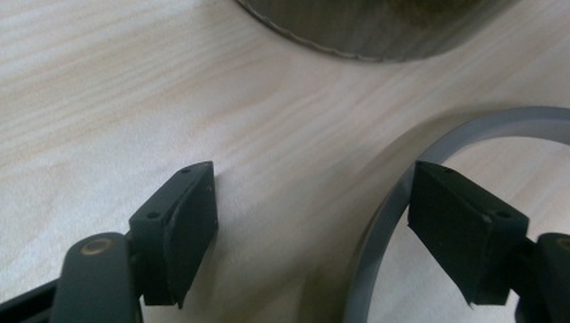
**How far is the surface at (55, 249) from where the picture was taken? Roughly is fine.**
9 centimeters.

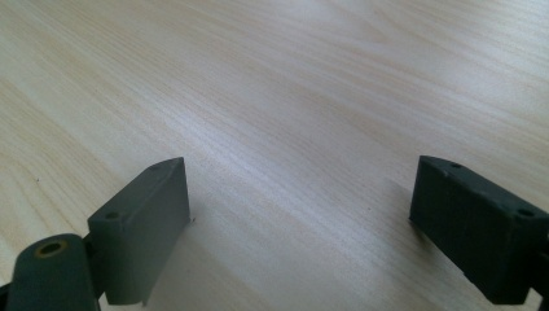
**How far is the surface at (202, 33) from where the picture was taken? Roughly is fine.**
15 centimeters.

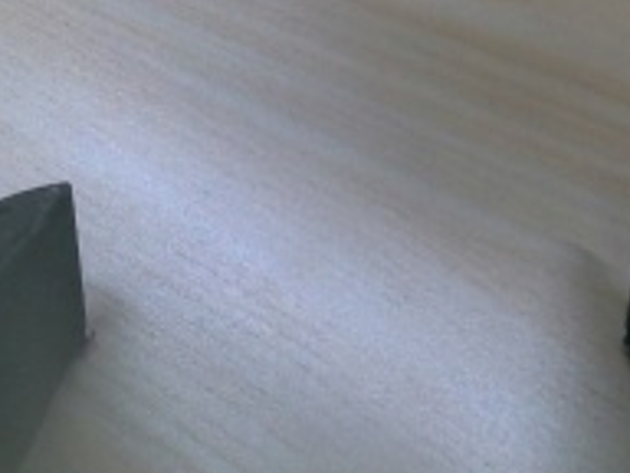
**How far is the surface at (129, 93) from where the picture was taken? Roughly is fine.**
12 centimeters.

